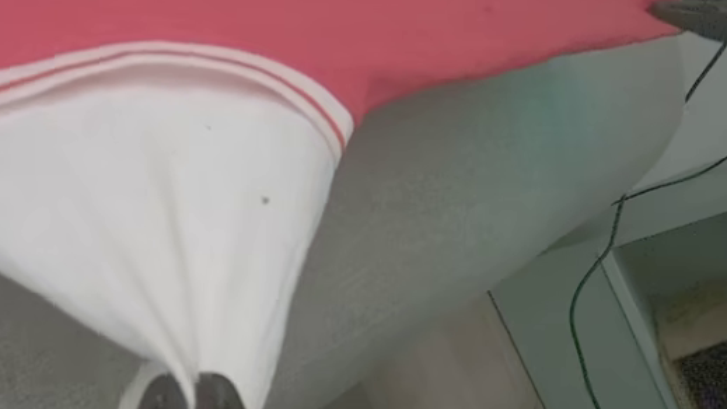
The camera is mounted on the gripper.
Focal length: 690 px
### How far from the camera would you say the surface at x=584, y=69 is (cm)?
approx. 52.7cm

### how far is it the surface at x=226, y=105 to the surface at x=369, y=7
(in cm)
approx. 12.0cm

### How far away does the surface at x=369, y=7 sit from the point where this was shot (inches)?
approx. 10.9in

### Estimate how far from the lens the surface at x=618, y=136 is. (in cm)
approx. 56.4cm

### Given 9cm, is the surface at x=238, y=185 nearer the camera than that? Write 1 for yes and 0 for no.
0

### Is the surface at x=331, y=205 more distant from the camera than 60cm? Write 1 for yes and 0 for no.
0

